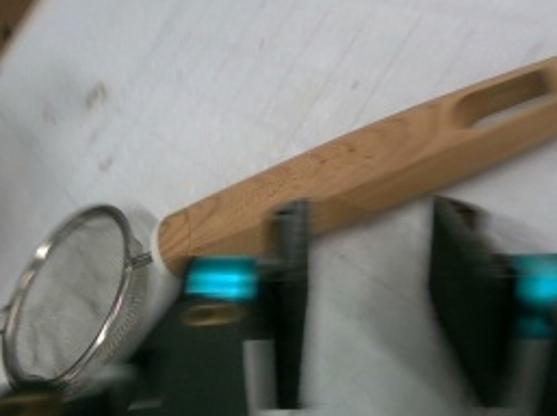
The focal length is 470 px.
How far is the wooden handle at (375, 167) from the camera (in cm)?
11.6
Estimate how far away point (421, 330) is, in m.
0.108
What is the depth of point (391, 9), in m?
0.151
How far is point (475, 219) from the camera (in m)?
0.090
